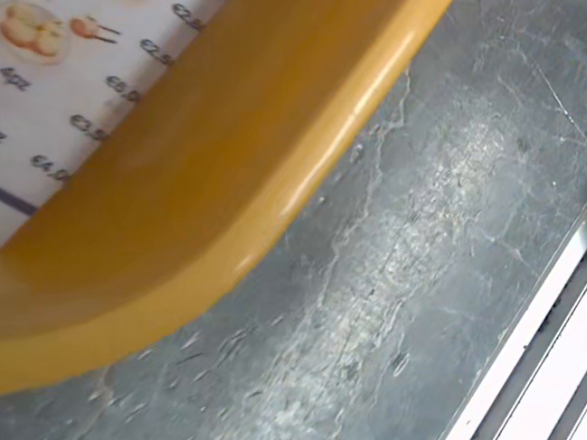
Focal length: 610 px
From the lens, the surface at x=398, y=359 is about 206 millimetres away.
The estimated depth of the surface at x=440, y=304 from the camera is 206 millimetres.
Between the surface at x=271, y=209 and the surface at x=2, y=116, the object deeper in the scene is the surface at x=2, y=116.
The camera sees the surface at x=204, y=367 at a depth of 196 millimetres.
